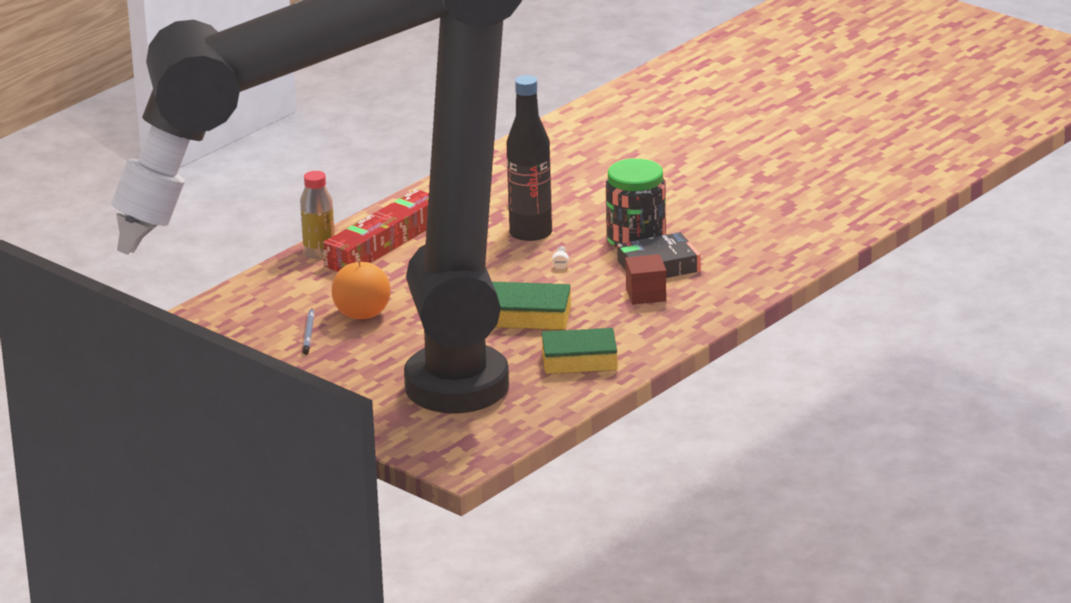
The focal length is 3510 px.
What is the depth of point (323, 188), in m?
4.780
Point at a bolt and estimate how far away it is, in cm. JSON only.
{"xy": [560, 259], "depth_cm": 476.1}
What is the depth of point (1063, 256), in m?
6.601
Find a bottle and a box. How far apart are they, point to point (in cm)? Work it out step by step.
Bottle: pixel (316, 213), depth ≈ 478.3 cm
Box: pixel (378, 232), depth ≈ 479.7 cm
Gap in the image plane ≈ 8.7 cm
Depth gap = 479.7 - 478.3 = 1.4 cm
Distance = √(gap in the image plane² + depth gap²) = √(8.7² + 1.4²) = 8.8 cm
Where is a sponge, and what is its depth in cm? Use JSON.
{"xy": [533, 304], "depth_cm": 461.6}
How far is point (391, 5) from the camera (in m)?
4.201
